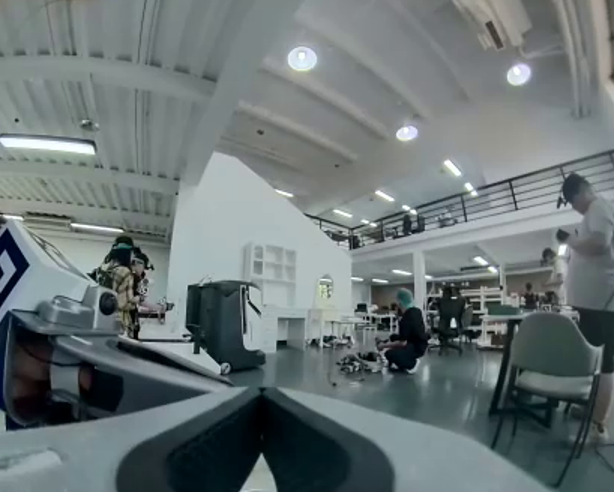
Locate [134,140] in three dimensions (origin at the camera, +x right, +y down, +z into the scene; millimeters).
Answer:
(-1916, -1303, 2065)

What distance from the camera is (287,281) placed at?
423.8 centimetres

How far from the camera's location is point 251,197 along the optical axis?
4.272 metres

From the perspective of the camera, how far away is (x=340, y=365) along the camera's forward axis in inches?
110.68

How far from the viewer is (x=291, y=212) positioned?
4845mm

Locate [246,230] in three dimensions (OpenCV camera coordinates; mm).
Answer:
(-1081, -301, 4026)

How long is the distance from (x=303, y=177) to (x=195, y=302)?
7.260 m

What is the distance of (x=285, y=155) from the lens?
781.1 cm

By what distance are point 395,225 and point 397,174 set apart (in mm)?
1618

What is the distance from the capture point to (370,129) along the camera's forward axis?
6862mm

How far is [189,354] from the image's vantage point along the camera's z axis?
1149 millimetres

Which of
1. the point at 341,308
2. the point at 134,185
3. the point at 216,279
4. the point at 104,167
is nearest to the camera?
the point at 104,167

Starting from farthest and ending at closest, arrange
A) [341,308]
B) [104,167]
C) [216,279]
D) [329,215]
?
[329,215]
[341,308]
[216,279]
[104,167]

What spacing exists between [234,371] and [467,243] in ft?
19.417

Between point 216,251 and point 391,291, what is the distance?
6520mm

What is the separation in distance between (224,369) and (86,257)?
4.277m

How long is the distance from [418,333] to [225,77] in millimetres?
3238

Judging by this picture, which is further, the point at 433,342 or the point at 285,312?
the point at 433,342

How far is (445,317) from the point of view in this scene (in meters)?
3.608

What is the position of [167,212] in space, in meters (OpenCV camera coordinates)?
(-2.820, -0.767, 4.097)

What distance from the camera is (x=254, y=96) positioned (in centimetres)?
547.5

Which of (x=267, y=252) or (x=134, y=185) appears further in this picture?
(x=267, y=252)

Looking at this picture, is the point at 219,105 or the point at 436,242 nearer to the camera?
the point at 219,105
